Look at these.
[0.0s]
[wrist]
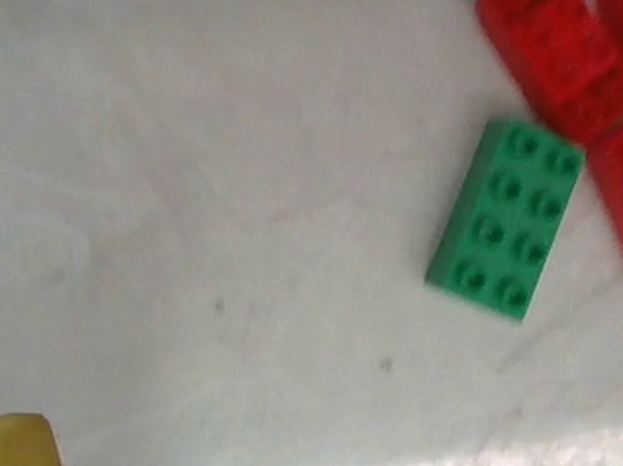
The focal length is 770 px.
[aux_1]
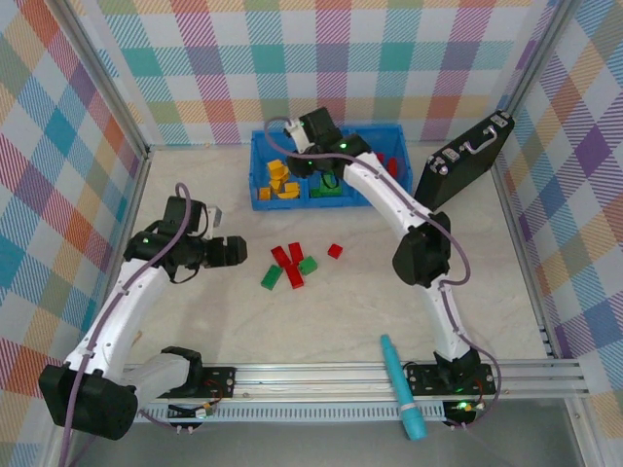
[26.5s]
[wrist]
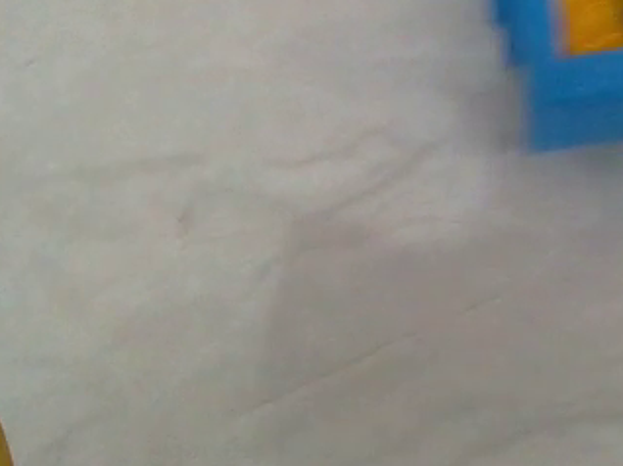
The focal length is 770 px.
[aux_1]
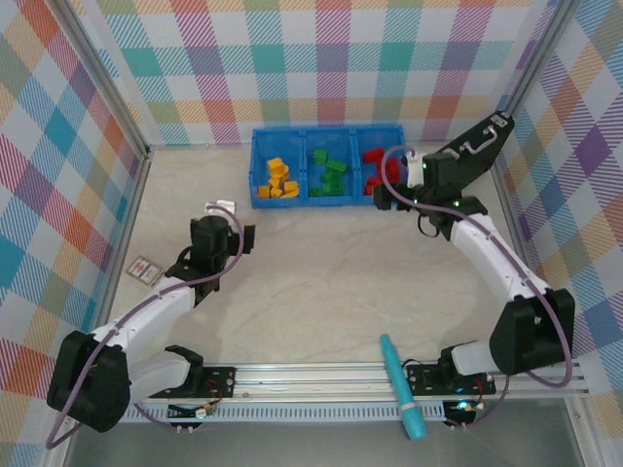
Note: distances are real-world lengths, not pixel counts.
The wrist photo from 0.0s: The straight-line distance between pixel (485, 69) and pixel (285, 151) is 7.8 cm.
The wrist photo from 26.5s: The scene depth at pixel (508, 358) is 24.8 cm.
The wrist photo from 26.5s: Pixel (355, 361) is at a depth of 26.1 cm.
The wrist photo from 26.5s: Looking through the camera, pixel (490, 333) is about 25.4 cm away.
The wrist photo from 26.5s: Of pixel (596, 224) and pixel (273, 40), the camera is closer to pixel (596, 224).
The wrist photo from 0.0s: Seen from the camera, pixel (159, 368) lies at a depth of 25.7 cm.
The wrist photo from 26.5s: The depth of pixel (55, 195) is 33.1 cm.
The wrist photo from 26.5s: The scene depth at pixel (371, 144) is 30.5 cm.
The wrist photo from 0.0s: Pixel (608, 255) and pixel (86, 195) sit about 18.6 cm from each other.
